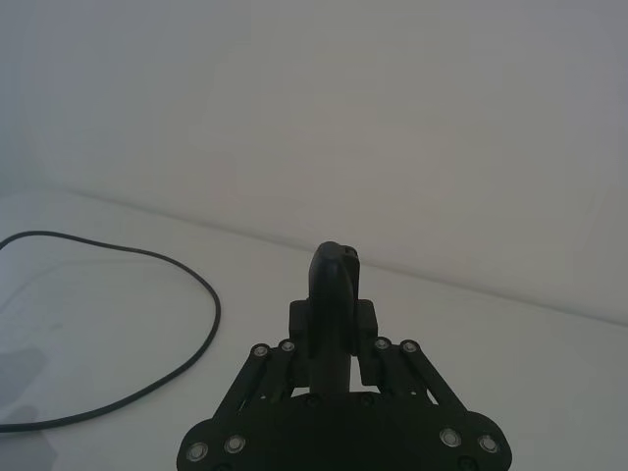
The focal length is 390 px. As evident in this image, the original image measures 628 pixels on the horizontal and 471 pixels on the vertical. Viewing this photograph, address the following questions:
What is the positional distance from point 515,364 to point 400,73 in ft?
0.913

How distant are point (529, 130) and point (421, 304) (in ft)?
0.627

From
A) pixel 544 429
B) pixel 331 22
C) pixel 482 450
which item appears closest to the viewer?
pixel 482 450

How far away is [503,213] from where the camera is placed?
15.44 inches

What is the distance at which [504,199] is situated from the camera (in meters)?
0.385

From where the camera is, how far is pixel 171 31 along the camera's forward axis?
16.00 inches

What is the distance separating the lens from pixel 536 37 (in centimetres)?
31.2

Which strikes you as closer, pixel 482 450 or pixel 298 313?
pixel 482 450

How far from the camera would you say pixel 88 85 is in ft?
1.545

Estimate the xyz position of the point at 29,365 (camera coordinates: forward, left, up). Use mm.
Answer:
(289, 216, -99)

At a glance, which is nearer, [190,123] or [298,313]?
[298,313]

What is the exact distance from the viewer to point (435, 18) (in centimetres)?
33.0

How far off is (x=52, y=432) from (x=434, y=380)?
25.4 cm

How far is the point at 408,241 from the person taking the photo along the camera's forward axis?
442mm

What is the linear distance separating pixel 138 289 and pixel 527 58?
1.316 feet

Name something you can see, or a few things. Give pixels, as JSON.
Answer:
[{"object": "cable", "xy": [218, 310]}]

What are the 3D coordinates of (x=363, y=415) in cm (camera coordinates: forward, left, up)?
(10.7, -1.3, -5.0)

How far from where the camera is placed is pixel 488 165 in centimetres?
37.5
